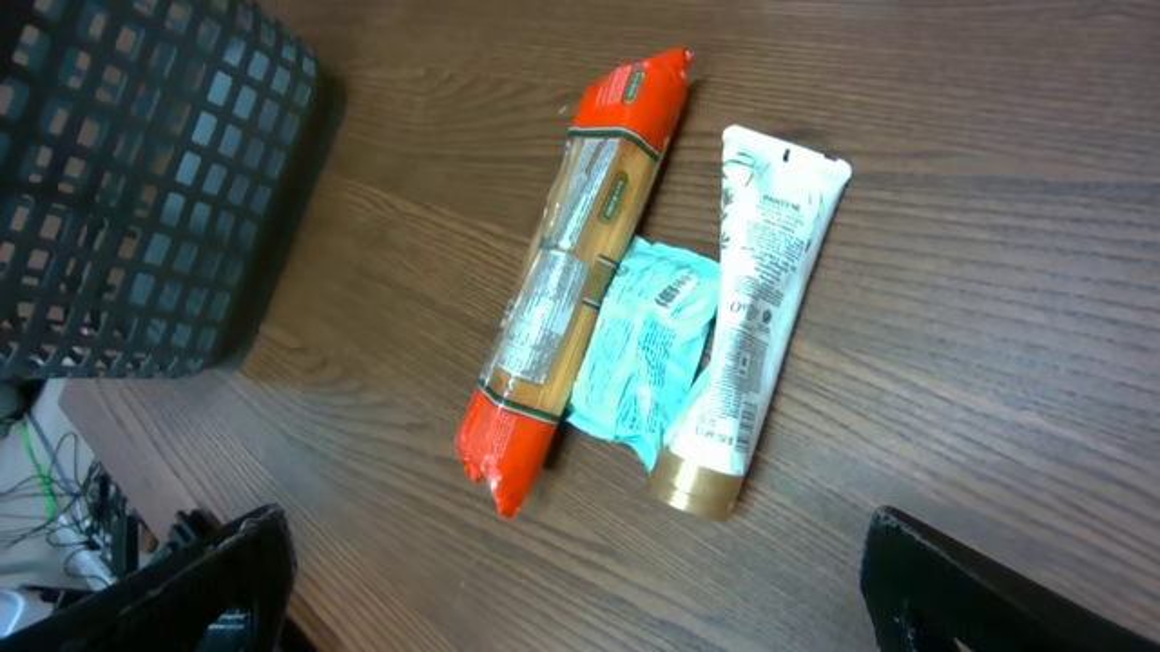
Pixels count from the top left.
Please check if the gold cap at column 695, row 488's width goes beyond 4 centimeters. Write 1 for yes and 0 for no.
0
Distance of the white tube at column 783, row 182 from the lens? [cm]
31.6 centimeters
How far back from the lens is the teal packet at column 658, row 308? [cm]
34.8 centimeters
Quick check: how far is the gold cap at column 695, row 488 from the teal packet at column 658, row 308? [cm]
10.5 centimeters
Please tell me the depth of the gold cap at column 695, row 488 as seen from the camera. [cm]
30.1 centimeters
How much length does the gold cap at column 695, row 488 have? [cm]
4.3 centimeters
